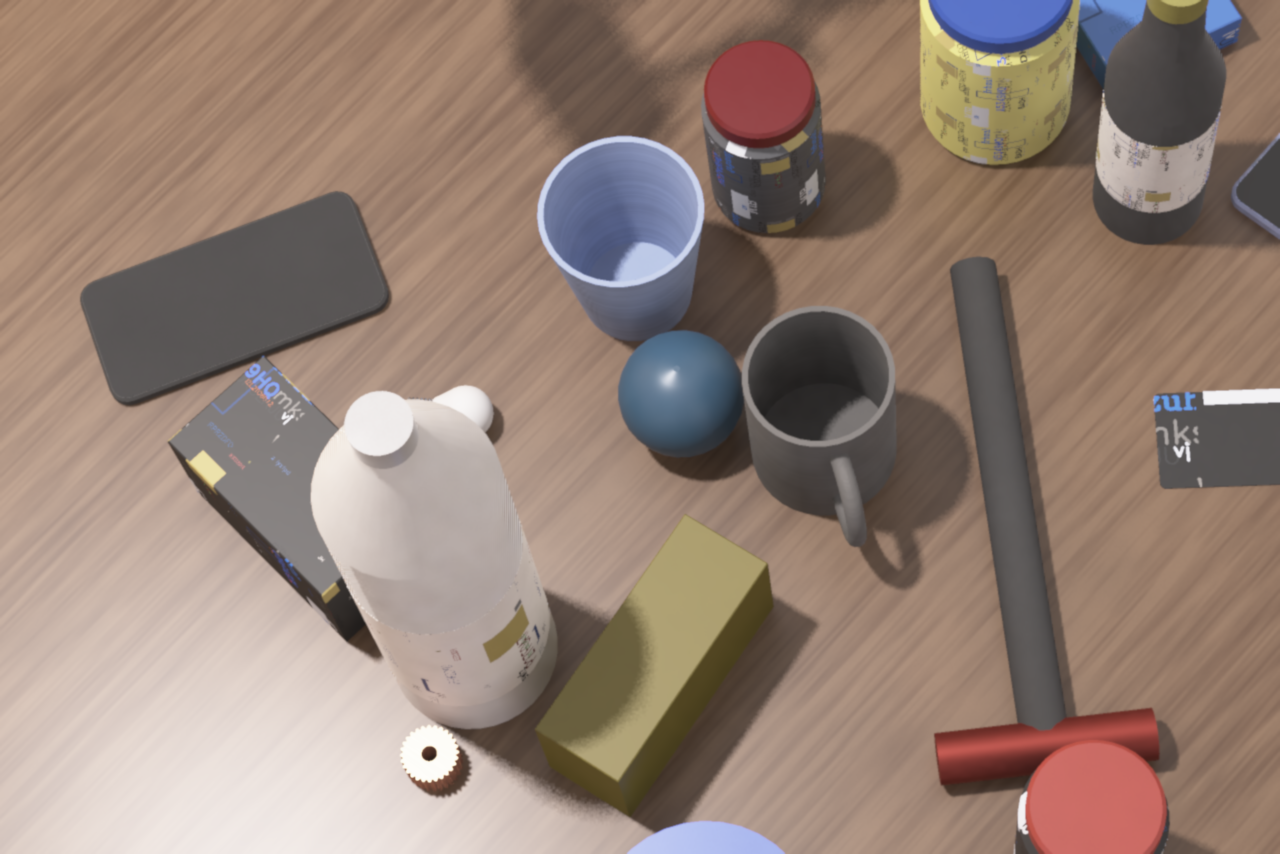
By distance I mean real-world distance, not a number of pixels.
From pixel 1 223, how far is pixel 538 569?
374 mm

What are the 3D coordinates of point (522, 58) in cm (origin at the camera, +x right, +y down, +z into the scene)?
(-6.6, -20.8, 176.3)

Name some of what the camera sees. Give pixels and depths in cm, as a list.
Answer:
- mug [822, 399]: 166.5 cm
- bottle [1158, 124]: 156.0 cm

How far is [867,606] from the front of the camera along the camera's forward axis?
1623 mm

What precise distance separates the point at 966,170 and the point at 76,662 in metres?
0.550

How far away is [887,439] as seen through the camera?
1598 millimetres

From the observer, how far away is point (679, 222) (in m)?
1.667

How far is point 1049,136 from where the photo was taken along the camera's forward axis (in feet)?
5.575

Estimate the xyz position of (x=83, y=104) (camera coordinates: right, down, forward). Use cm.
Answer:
(-31.7, -18.4, 177.6)

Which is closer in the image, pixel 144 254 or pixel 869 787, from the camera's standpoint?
pixel 869 787

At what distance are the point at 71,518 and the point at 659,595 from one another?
33.9 centimetres

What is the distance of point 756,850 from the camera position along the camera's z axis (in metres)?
1.554

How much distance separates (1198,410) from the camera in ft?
5.406

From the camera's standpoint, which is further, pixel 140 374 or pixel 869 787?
pixel 140 374

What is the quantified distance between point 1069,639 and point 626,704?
9.39 inches

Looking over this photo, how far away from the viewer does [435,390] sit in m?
1.690

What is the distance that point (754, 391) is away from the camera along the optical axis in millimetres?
1613

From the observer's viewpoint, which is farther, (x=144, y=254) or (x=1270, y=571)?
(x=144, y=254)
